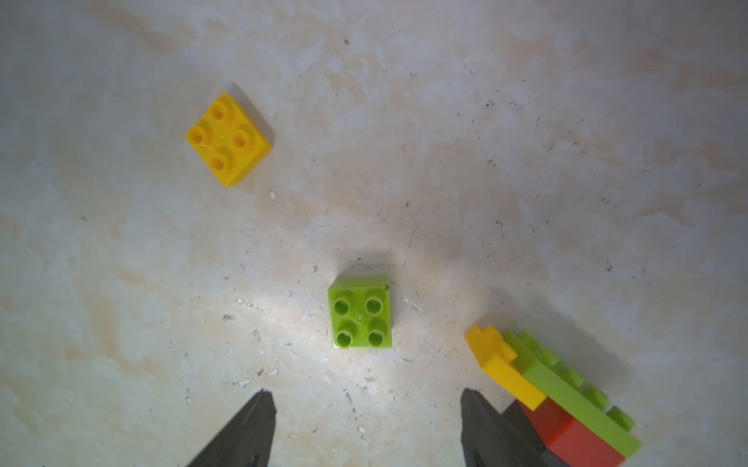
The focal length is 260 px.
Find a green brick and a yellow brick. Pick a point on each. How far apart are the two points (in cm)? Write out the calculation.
Green brick: at (357, 295), depth ≈ 13.6 cm
Yellow brick: at (224, 137), depth ≈ 13.6 cm
Offset across the image ≈ 10.3 cm
Depth offset = 13.6 - 13.6 = 0.0 cm
Distance = √(offset across the image² + depth offset²) = √(10.3² + 0.0²) = 10.3 cm
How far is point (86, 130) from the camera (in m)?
0.154
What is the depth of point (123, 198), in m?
0.159
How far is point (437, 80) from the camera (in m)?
0.132
